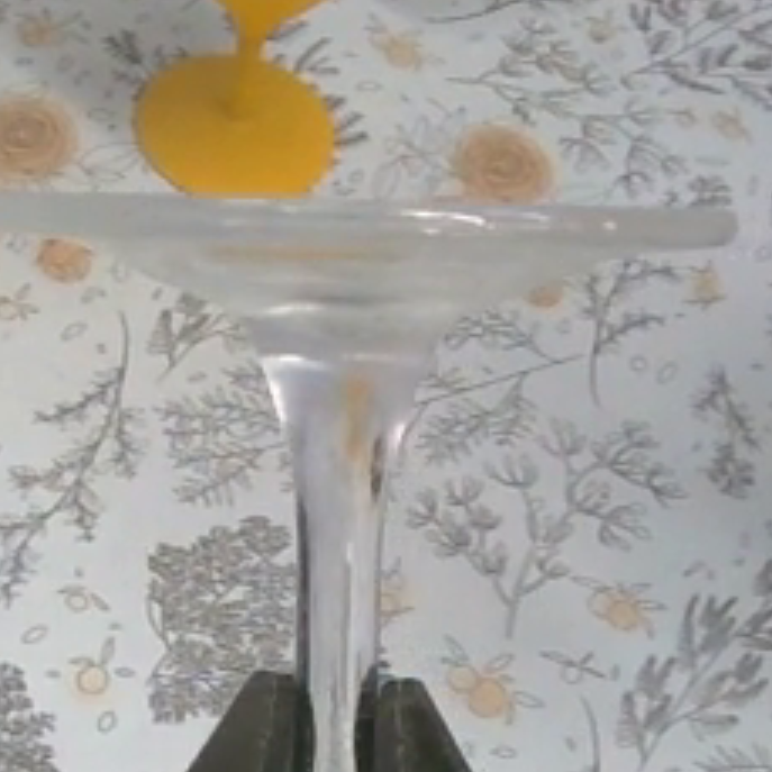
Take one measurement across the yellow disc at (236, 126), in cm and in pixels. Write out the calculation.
True size ≈ 7.4 cm
Opposite edges: (136, 126), (332, 126)
Apparent size = 332 − 136 = 196 px
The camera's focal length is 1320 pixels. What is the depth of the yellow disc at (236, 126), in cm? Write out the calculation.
Distance = focal length × true size / apparent size = 1320 × 7.4 / 196 = 49.8 cm
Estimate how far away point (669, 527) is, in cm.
45.5
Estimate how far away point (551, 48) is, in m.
0.548
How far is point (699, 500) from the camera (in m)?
0.462
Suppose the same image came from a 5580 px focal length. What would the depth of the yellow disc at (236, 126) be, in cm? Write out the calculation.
Distance = focal length × true size / apparent size = 5580 × 7.4 / 196 = 210.7 cm
